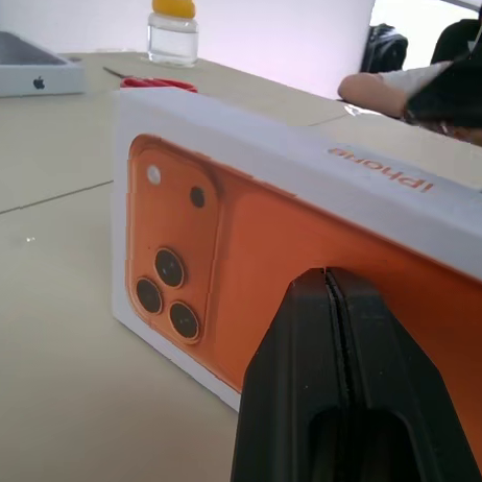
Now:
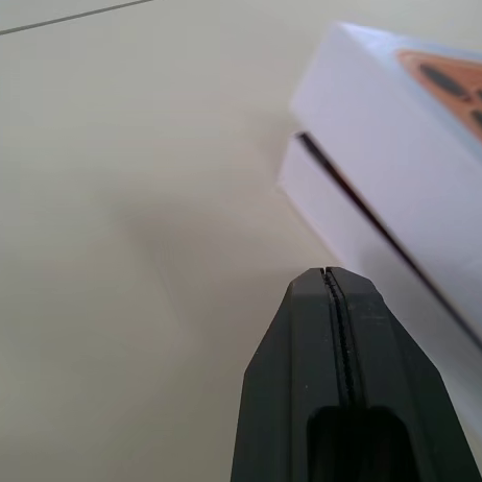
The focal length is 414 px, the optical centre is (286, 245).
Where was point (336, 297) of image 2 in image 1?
on the gripper
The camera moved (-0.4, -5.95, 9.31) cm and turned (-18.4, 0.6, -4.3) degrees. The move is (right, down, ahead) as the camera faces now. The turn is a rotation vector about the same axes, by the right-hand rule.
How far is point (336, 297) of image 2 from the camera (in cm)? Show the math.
Same point in image 1: it moves with the camera, so can't triangulate
Estimated depth ≈ 7.7 cm
